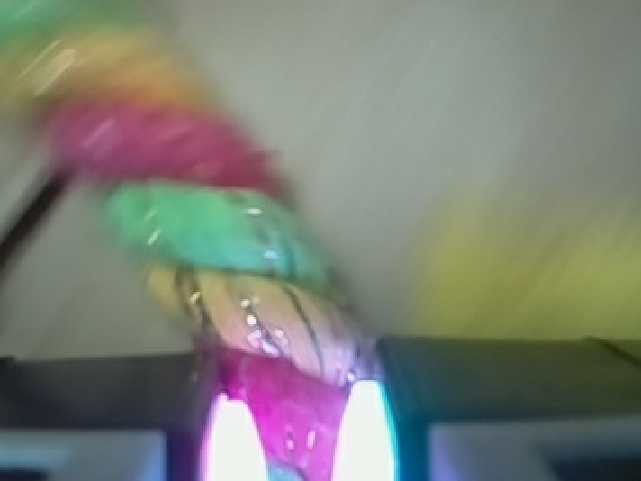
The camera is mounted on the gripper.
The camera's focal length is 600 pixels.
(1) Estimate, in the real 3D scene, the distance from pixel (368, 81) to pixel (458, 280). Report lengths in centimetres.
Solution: 2.4 cm
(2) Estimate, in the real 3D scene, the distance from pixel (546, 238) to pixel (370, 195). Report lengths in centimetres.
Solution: 1.9 cm
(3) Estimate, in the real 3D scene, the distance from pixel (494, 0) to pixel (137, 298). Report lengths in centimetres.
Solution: 5.2 cm
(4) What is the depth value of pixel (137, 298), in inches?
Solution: 2.6 in
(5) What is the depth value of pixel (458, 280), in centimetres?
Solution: 6.5 cm
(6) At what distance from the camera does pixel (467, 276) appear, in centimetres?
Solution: 6.5 cm
